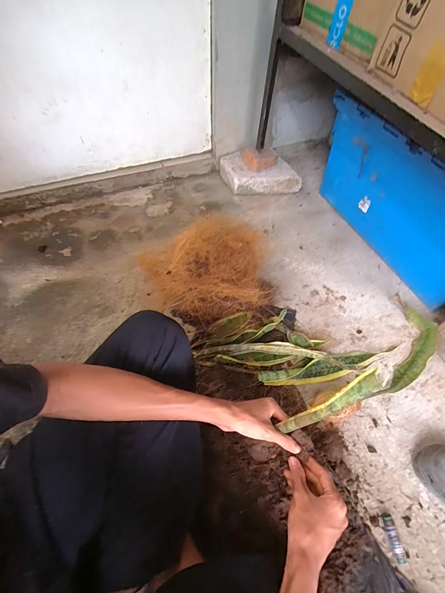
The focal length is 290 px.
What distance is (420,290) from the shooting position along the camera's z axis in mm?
778

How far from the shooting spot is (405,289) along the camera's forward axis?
79.2 cm

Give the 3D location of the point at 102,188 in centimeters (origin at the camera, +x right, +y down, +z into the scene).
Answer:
(-43.9, -39.6, 106.6)

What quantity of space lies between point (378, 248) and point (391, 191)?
0.180m

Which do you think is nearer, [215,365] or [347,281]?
[215,365]

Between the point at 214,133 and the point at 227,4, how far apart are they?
1.112 feet

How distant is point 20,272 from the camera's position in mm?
858

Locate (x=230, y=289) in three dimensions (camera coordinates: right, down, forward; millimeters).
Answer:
(18, -16, 679)

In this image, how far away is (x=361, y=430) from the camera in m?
0.592

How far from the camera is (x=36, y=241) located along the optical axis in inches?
37.26

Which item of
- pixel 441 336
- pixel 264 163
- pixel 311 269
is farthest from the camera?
pixel 264 163

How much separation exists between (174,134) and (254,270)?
0.665 metres

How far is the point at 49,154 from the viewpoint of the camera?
96.4cm

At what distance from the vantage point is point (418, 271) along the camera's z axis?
0.781 metres

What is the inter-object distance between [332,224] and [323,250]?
112 millimetres

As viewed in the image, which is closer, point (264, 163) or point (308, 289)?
point (308, 289)

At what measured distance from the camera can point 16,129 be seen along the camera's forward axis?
919 millimetres

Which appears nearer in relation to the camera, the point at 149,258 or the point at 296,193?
the point at 149,258

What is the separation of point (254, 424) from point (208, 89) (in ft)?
3.069

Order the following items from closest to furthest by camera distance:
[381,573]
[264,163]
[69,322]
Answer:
[381,573]
[69,322]
[264,163]

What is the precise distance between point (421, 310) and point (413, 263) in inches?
5.05

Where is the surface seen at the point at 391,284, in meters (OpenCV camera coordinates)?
(0.463, -0.032, 0.797)

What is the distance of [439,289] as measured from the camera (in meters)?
0.719
